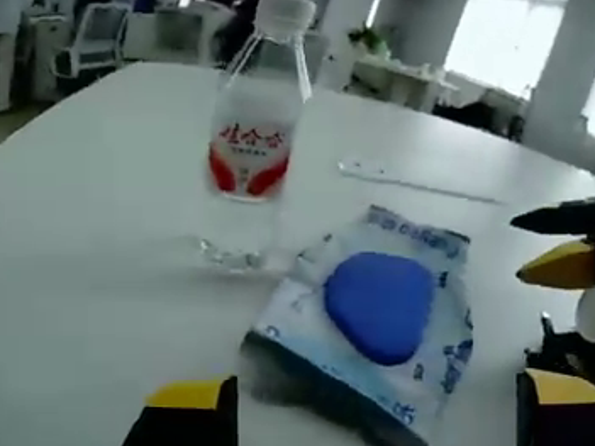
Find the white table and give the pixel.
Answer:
(46, 251)

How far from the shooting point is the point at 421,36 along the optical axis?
468.6 centimetres

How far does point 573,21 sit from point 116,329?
12.000ft

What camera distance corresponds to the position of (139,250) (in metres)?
0.243

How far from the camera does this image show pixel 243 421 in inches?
6.03

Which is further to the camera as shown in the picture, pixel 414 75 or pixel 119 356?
pixel 414 75

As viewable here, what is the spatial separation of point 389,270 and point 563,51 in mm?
3382

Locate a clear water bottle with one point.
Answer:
[256,133]

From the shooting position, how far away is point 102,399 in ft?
0.467

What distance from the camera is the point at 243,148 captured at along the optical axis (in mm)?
191

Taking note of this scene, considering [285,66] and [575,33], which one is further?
[575,33]

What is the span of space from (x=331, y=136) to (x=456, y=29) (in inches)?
177.88

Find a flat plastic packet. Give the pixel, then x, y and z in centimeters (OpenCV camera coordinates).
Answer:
(365,389), at (3.1, 8.1, 16.0)

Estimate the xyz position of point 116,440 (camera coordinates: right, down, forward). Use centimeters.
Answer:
(-8.8, 9.5, 12.7)

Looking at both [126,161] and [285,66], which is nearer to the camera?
[285,66]

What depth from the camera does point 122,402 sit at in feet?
0.475

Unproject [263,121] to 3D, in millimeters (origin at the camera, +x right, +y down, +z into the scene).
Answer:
(-19, -53, 186)

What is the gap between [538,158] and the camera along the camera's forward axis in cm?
99.4

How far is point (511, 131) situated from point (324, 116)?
2386 millimetres

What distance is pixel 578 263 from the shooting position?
0.505 feet
